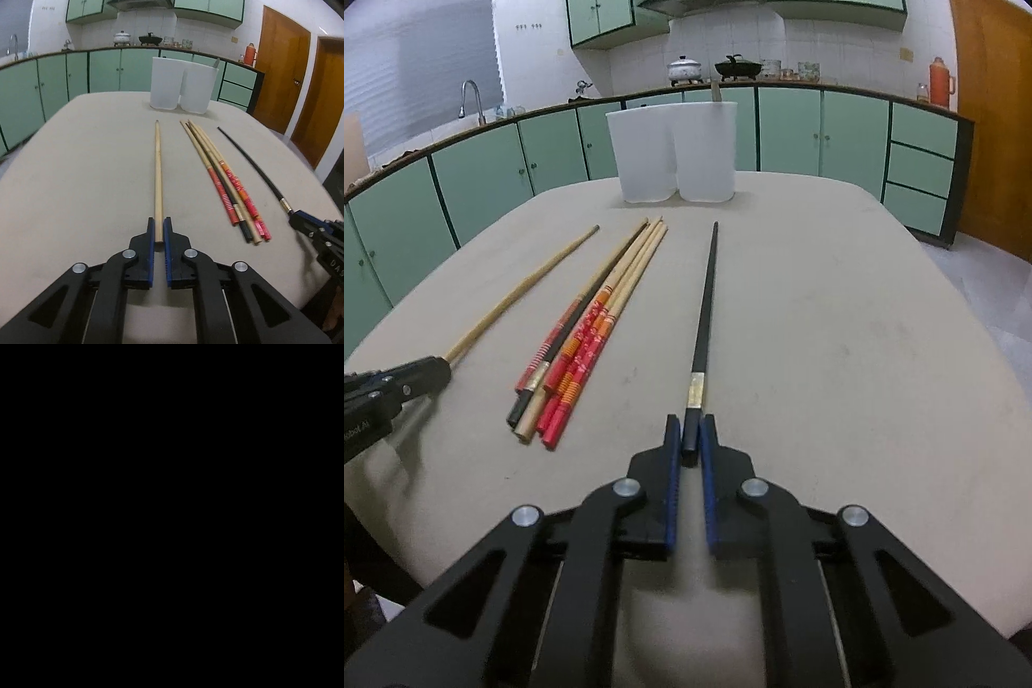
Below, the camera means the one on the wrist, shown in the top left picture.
**Question:** 9.9cm: is the plain wooden chopstick seen at (158, 169) farther than that from the camera? (yes/no)
**Answer:** Yes

**Question:** How far into the scene is the point at (229, 273), counting from the camera (cm)? Digits only.
**Answer:** 6.5

**Question:** Camera distance of the point at (97, 85) (cm)? Digits only.
**Answer:** 175.0

**Question:** Is it the beige rounded table seen at (66, 185) or the point at (83, 220) that's farther from the camera?
**Answer:** beige rounded table seen at (66, 185)

**Question:** From the viewpoint of this shot, is the point at (176, 226) under 8.8cm away? (yes/no)
**Answer:** No

